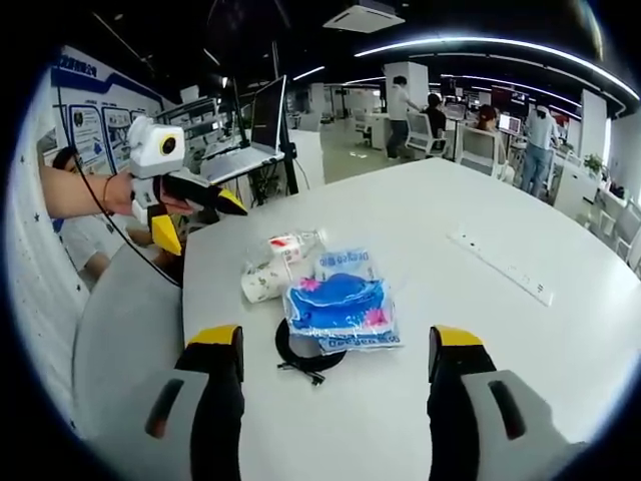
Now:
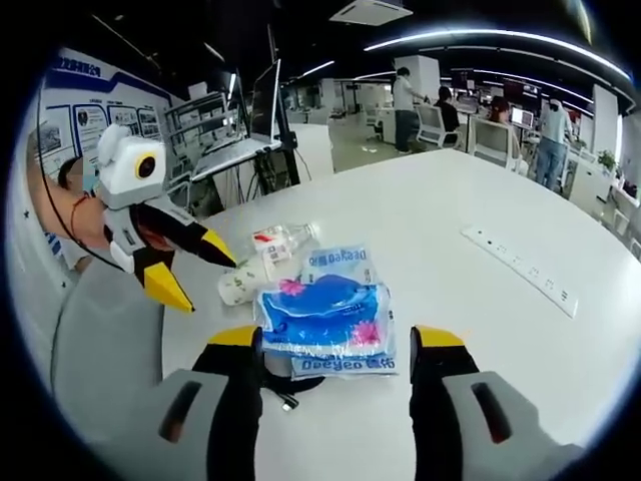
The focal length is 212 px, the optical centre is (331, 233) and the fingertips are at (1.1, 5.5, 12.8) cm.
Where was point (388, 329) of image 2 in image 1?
[393, 314]
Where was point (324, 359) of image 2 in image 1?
[345, 338]
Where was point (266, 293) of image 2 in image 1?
[294, 288]
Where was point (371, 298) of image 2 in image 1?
[378, 288]
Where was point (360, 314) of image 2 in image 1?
[370, 301]
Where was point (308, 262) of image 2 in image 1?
[319, 263]
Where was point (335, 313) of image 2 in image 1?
[350, 301]
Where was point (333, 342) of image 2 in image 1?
[352, 324]
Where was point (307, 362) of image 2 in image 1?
[332, 341]
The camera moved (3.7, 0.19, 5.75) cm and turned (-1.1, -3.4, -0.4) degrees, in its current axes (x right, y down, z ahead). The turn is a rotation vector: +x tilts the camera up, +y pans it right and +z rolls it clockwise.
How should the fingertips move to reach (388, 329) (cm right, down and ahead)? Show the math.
In image 1: (393, 314)
Lens distortion: small
With the camera's turn undone = (393, 314) rotated by (1.1, 3.4, 0.4) degrees = (406, 311)
Shift in x = 406 - 388 = 18 px
Pixels from centre = 406 - 331 = 75 px
Depth = (focal length × move right - pixels from centre × move ahead) / shift = (212 × 3.7 - 75 × 5.75) / 18 = (784.4 - 431.25) / 18 = 353.15 / 18 = 19.6 cm
Right of the camera ≈ 5.9 cm
Down from the camera ≈ 9.9 cm
Offset = (right, down, depth) - fingertips = (5.9, 9.9, 19.6) - (1.1, 5.5, 12.8) = (4.8, 4.4, 6.8) cm
Would closing now pinch that exact spot? no
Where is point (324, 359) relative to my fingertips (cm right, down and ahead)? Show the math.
In image 1: (345, 338)
Lens distortion: too large to triangulate
Depth by eye ≈ 17.6 cm
Right of the camera ≈ -0.7 cm
Down from the camera ≈ 12.0 cm
Offset = (right, down, depth) - fingertips = (-0.7, 12.0, 17.6) - (1.1, 5.5, 12.8) = (-1.8, 6.5, 4.8) cm
Would closing now pinch that exact spot? no
